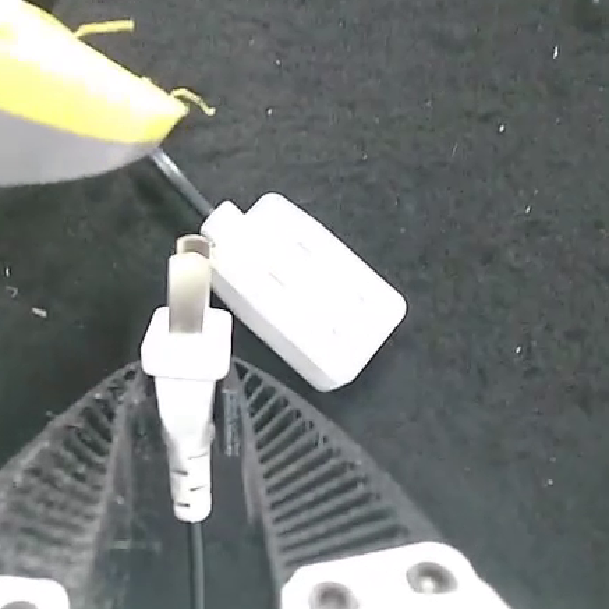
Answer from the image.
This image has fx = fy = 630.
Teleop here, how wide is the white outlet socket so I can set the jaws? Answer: Around 32 millimeters.
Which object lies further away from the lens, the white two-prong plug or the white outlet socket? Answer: The white outlet socket.
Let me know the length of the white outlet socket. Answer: Around 54 millimeters.
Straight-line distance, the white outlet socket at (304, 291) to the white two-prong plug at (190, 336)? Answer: Around 51 millimeters.
